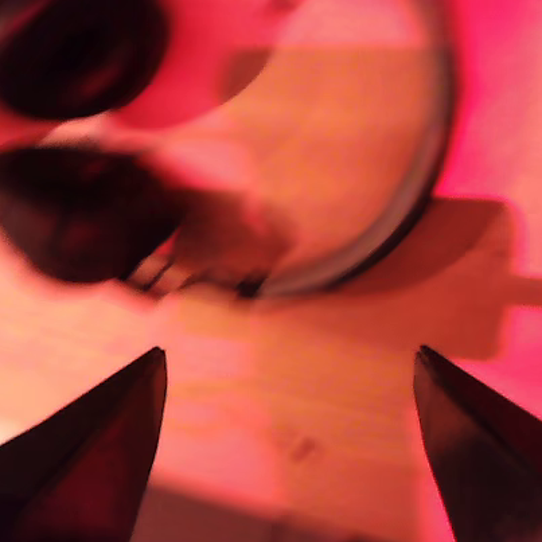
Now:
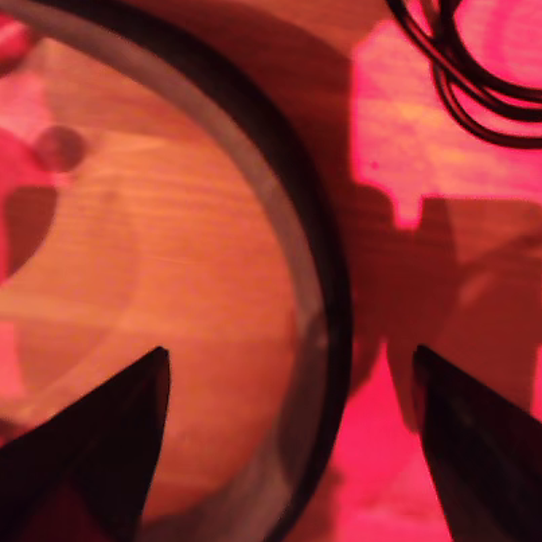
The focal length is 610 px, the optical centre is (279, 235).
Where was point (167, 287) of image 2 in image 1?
[346, 91]
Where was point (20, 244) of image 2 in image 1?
[255, 64]
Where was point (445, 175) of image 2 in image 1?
[541, 6]
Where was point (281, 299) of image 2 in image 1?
[423, 98]
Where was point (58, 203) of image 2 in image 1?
[282, 36]
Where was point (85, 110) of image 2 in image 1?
out of view
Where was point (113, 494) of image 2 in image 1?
on the gripper
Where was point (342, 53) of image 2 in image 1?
out of view
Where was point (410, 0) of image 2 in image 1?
out of view
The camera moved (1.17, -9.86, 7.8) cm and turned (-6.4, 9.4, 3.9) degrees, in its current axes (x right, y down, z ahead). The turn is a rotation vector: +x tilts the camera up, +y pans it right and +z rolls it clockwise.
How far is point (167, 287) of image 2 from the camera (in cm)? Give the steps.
Match in image 1: (346, 91)
Lens distortion: small
Corrected for the turn = (346, 91) rotated by (6.4, -9.4, -3.9) degrees = (234, 16)
Disparity in y = 16 - 287 = -271 px
Pixels from centre = 16 - 235 = -219 px
Depth = (focal length * move down - pixels from centre * move ahead) / disparity = (610 * (-9.86) - (-219) * 7.8) / (-271) = (-6014.6 - (-1708.2)) / (-271) = -4306.4 / (-271) = 15.9 cm
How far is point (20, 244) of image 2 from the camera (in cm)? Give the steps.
Match in image 1: (255, 64)
Lens distortion: small
Corrected for the turn = (255, 64) rotated by (6.4, -9.4, -3.9) degrees = (135, -11)
Disparity in y = -11 - 244 = -255 px
Pixels from centre = -11 - 235 = -246 px
Depth = (focal length * move down - pixels from centre * move ahead) / disparity = (610 * (-9.86) - (-246) * 7.8) / (-255) = (-6014.6 - (-1918.8)) / (-255) = -4095.8 / (-255) = 16.1 cm
